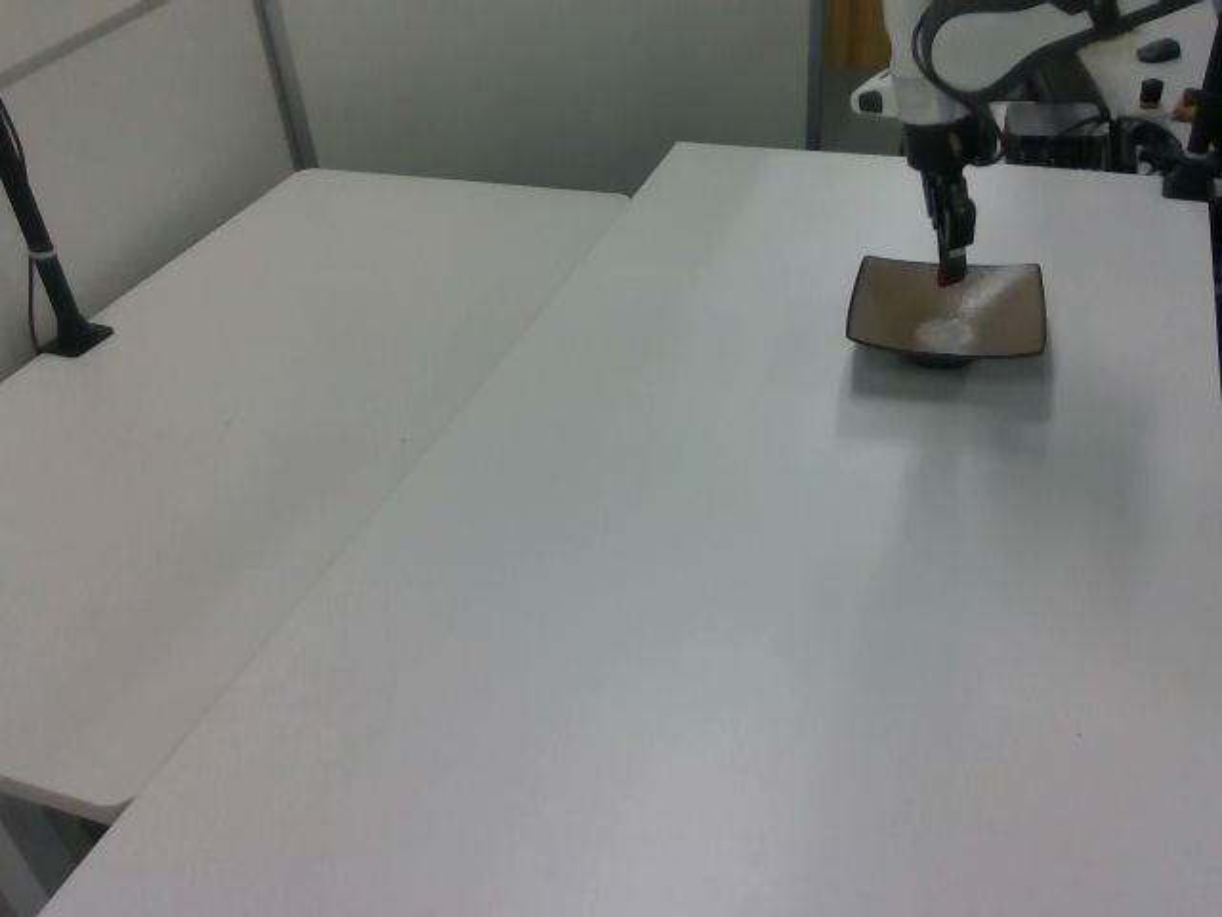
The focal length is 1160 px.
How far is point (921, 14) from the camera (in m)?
1.09
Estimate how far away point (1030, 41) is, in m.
0.97
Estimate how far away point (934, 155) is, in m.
1.18
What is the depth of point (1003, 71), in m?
0.99
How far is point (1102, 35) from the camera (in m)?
0.94
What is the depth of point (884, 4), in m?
1.12
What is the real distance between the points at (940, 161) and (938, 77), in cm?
16.3
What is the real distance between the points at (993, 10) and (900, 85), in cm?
17.9
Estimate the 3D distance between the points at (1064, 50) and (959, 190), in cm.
24.0
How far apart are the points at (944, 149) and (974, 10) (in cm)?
20.4
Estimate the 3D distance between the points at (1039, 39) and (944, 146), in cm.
20.8
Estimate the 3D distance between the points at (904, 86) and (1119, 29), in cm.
24.3
